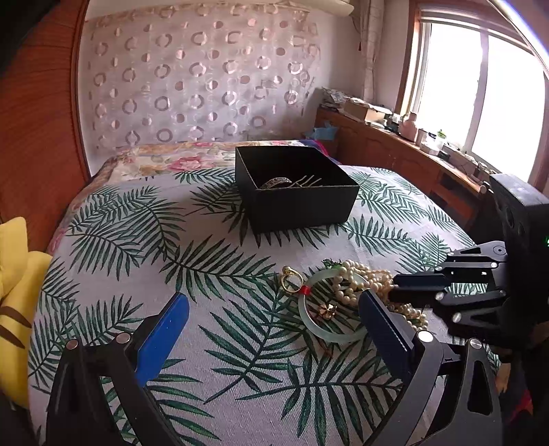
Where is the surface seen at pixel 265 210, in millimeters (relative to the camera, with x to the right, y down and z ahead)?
(-9, -24, 215)

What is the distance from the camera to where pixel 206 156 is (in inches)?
43.78

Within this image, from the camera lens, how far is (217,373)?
4.72 inches

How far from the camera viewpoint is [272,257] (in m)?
0.210

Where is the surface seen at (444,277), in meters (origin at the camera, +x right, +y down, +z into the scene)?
(0.153, 0.039, 0.141)

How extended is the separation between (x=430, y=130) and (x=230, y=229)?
1.906m

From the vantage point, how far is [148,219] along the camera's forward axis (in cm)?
23.0

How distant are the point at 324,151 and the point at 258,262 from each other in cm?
142.2

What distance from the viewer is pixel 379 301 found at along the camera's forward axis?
9.2 centimetres

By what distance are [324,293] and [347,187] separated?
121mm

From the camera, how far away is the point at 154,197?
0.269 meters

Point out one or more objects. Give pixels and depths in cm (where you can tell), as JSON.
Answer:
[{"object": "gold ring", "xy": [289, 281]}, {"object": "silver bracelet", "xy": [276, 182]}, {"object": "black box", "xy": [302, 206], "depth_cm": 22.6}, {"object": "yellow cushion", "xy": [14, 309]}]

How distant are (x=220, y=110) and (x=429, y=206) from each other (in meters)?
1.955

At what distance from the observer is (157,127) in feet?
5.210

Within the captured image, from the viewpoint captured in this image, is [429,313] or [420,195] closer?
[429,313]

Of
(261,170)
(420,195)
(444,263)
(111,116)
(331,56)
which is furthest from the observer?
(331,56)

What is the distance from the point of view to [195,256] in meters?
0.199

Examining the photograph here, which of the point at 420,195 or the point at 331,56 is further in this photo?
the point at 331,56
